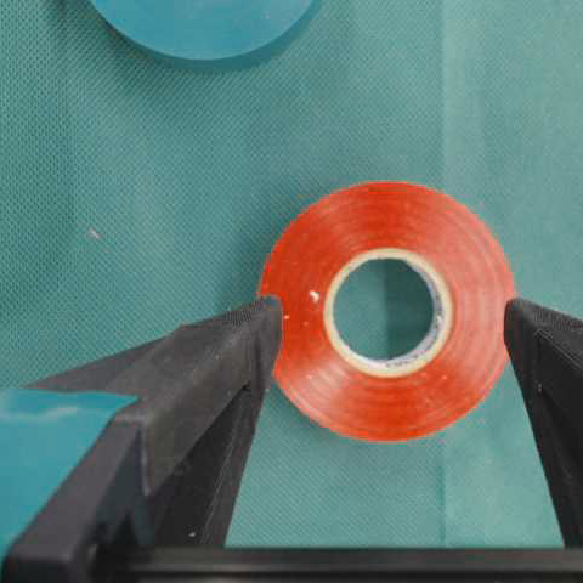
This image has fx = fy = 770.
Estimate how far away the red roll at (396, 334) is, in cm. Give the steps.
True size ≈ 7.4 cm
Edge pixels: (366, 183), (416, 436)
Size in pixels = √((416 − 366)² + (436 − 183)²) = 258 px
Distance from the camera = focal length × true size / size in pixels = 770 × 7.4 / 258 = 22.1 cm
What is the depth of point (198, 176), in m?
0.232
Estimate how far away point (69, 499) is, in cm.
8.8
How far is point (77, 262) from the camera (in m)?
0.229
